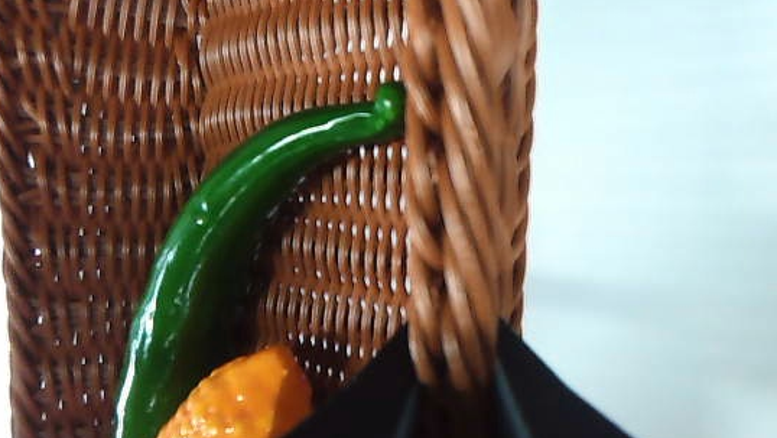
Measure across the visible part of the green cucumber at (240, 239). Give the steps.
Physical size ≈ 11.3 cm
Edges: (115, 406), (341, 106)
Size in pixels = √((341 - 115)² + (406 - 106)²) = 376 px
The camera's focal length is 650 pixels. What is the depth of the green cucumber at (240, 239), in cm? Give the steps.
Depth = focal length × physical size / size in pixels = 650 × 11.3 / 376 = 19.5 cm
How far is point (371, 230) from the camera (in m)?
0.188
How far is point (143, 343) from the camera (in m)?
0.195
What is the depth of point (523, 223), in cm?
12.7
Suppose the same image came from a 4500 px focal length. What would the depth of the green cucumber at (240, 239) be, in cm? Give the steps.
Depth = focal length × physical size / size in pixels = 4500 × 11.3 / 376 = 135.2 cm
